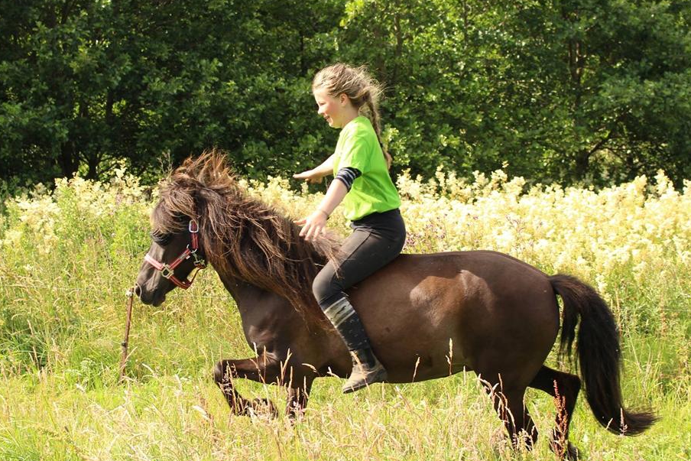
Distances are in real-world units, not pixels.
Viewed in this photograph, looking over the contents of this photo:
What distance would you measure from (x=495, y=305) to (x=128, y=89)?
14823 mm

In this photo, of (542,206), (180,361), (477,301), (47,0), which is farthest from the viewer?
(47,0)

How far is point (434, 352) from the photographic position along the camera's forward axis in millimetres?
4706

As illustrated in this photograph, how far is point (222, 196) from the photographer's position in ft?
16.4

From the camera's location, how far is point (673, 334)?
6.99 m

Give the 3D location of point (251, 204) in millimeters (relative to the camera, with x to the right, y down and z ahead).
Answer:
(-560, -155, 5017)

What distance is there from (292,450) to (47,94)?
1422 cm

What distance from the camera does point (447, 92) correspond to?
63.1 feet

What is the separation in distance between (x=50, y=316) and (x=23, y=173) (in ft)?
32.2

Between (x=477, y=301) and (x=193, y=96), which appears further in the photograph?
(x=193, y=96)

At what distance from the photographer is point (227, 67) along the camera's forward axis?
18.1 m

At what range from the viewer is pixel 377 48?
1849 cm

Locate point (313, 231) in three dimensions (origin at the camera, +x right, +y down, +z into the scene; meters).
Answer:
(-0.17, 0.00, 4.41)

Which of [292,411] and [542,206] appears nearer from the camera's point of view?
[292,411]

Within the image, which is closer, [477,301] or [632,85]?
[477,301]

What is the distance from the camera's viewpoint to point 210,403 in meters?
5.50

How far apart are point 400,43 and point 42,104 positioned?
776 cm

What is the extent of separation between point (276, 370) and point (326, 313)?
0.48 metres

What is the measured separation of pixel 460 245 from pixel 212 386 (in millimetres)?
3267

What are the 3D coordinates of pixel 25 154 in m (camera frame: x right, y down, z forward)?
(-6.48, -1.55, 16.89)

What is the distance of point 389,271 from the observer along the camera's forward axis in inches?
190

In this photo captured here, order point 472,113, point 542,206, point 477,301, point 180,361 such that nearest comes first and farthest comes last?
point 477,301 → point 180,361 → point 542,206 → point 472,113

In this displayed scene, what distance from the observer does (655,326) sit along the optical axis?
7137 millimetres
